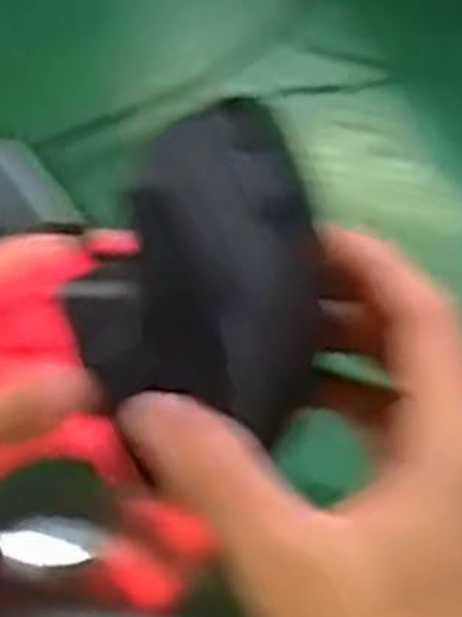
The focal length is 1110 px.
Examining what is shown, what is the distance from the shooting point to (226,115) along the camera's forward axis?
289 millimetres

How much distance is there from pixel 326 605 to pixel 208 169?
0.114 metres

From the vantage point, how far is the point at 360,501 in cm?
29.0

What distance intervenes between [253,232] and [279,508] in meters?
0.072

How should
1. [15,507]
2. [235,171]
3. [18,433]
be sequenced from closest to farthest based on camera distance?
[235,171] → [18,433] → [15,507]

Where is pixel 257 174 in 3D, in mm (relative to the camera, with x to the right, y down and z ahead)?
(7, -35, 290)

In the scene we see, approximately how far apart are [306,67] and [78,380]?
0.289 meters

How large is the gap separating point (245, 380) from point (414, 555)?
6.3 centimetres

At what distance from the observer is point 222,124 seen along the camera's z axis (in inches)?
11.30

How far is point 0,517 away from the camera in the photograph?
405 millimetres

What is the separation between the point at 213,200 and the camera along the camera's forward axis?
0.926ft

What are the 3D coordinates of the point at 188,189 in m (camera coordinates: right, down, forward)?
(-0.011, -0.030, 0.278)

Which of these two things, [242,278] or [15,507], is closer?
[242,278]

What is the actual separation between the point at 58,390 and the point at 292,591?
98 mm

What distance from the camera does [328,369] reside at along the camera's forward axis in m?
0.356

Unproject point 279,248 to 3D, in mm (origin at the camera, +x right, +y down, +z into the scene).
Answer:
(13, -16, 295)

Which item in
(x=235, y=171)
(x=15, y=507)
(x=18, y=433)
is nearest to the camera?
(x=235, y=171)

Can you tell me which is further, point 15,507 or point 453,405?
point 15,507

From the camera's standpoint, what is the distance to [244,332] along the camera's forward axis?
0.289m

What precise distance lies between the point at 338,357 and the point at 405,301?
0.187 feet

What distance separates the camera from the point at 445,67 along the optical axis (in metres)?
0.657

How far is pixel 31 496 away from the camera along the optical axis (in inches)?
15.97
